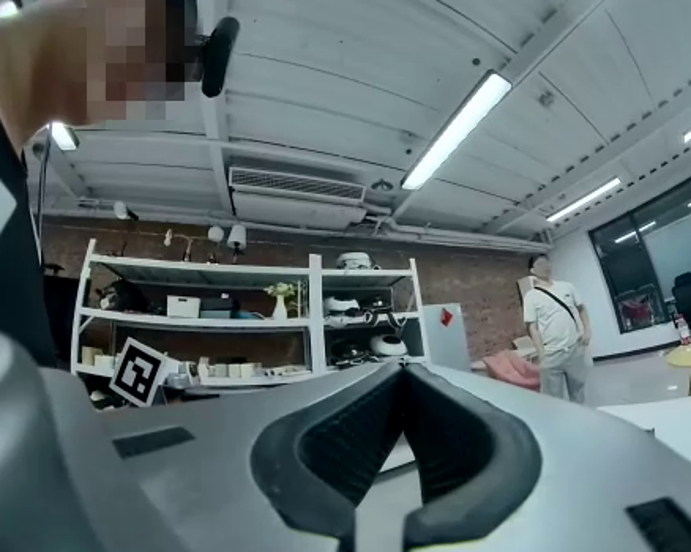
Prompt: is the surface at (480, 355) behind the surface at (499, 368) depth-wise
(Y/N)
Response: Y

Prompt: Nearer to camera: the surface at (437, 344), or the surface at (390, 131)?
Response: The surface at (390, 131)

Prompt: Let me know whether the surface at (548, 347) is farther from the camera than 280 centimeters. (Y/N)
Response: N

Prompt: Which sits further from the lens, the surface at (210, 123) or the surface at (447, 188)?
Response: The surface at (447, 188)

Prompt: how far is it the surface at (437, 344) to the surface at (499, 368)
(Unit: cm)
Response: 82 centimeters

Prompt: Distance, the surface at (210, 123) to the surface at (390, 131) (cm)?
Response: 147 centimeters

